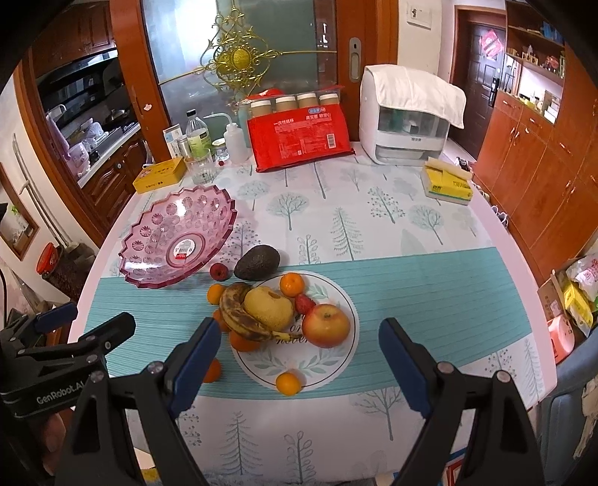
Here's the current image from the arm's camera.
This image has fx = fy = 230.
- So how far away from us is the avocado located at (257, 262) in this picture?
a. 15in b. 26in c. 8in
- a. 15in
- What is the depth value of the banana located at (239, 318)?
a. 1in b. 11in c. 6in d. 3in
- b. 11in
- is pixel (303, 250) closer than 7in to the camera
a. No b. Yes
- a. No
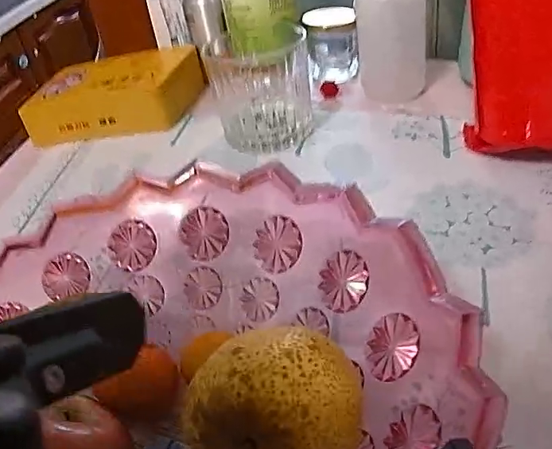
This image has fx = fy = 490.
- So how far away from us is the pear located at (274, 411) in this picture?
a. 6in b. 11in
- a. 6in
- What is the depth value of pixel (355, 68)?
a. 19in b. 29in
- a. 19in
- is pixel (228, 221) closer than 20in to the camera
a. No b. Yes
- b. Yes
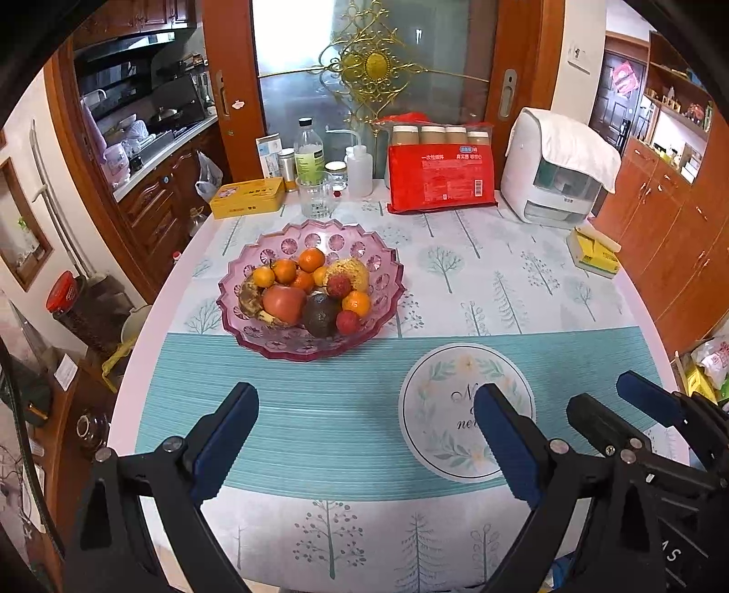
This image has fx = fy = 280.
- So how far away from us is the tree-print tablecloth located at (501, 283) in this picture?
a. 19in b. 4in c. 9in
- a. 19in
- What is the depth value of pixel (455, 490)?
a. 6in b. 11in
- b. 11in
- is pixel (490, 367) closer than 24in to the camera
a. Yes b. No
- a. Yes
